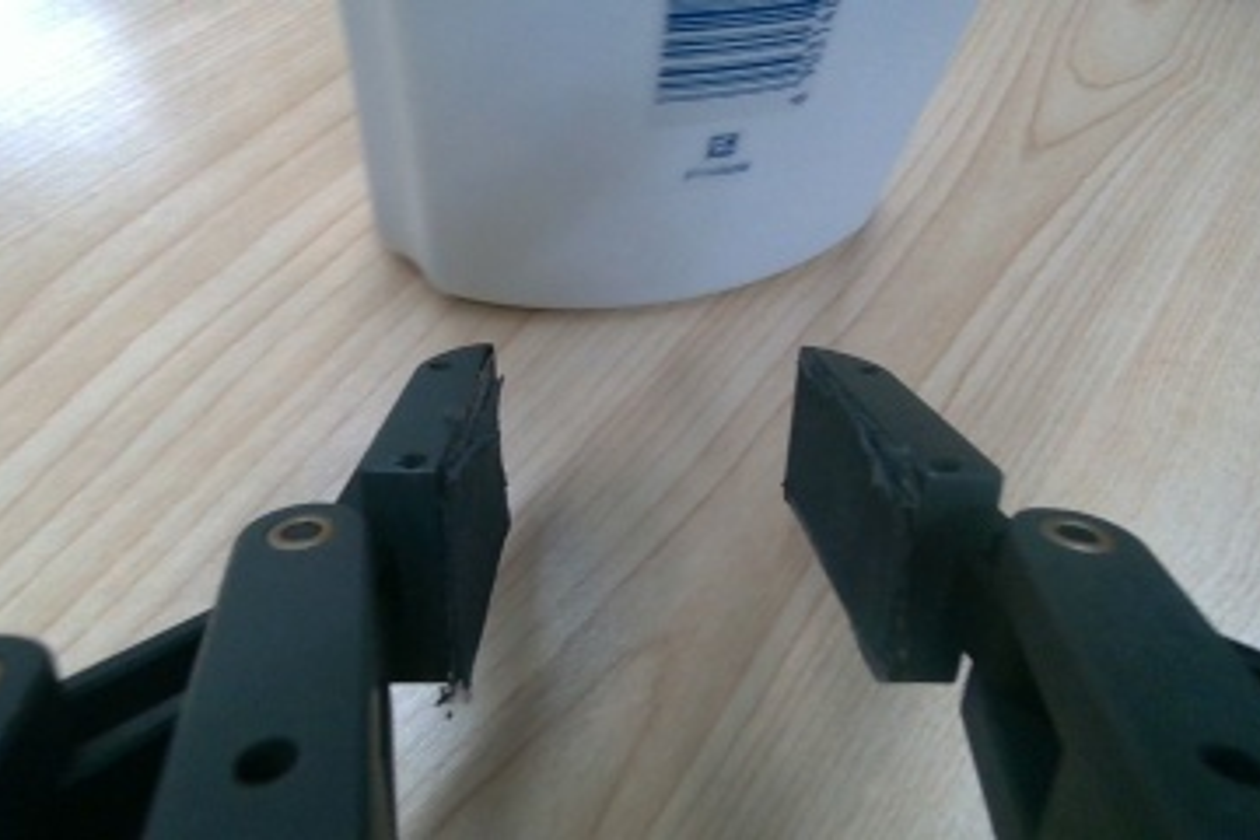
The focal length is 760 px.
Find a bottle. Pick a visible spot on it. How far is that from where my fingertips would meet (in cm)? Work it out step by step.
Where the fingertips would meet: at (666, 434), depth ≈ 11.2 cm
Bottle: at (631, 148), depth ≈ 11.3 cm
Forward = object depth − fingertip depth = 11.3 − 11.2 = 0.1 cm
Right of the fingertips ≈ -0.5 cm
Down from the fingertips ≈ -4.2 cm
Straight-line distance = √(forward² + right² + down²) = √(0.1² + (-0.5)² + (-4.2)²) = 4.2 cm
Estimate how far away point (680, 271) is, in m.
0.14
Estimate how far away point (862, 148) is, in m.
0.13
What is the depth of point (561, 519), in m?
0.13
